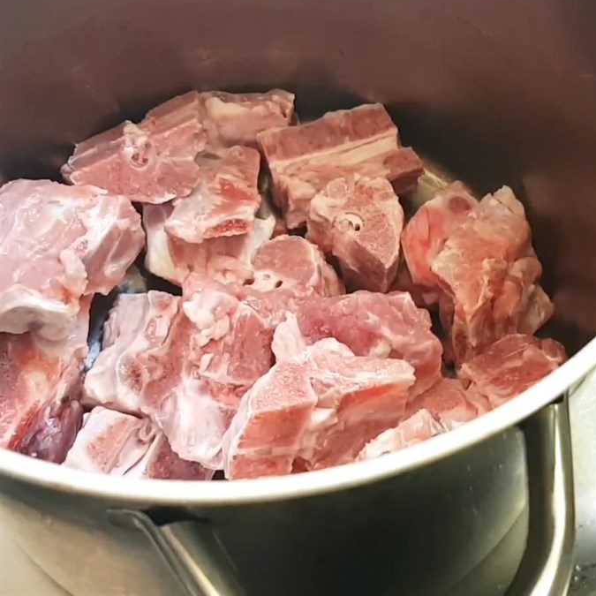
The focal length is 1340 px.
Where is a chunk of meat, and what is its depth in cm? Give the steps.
Location: (315, 411)
Opposite edges: (225, 452), (411, 367)
Span in the image = √((411 − 225)² + (452 − 367)²) = 205 px
Actual span ≈ 6.8 cm
Depth = focal length × actual span / span in the image = 1340 × 6.8 / 205 = 44.4 cm
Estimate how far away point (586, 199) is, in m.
0.515
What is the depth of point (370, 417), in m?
0.459
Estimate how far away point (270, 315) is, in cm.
50.0
